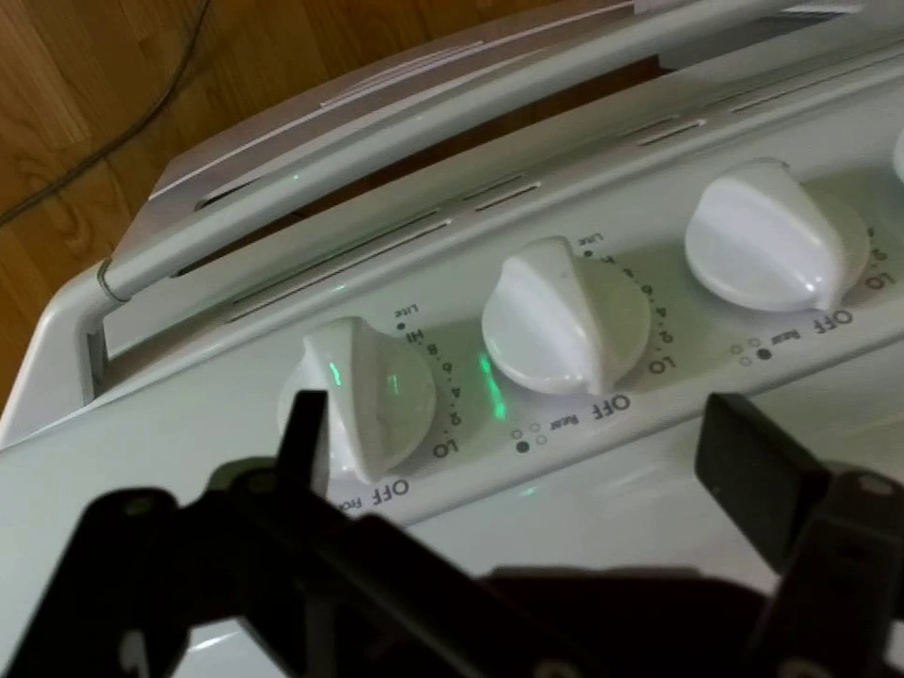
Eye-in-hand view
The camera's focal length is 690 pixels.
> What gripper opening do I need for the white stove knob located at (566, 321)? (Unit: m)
0.049
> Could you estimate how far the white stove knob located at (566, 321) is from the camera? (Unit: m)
0.196
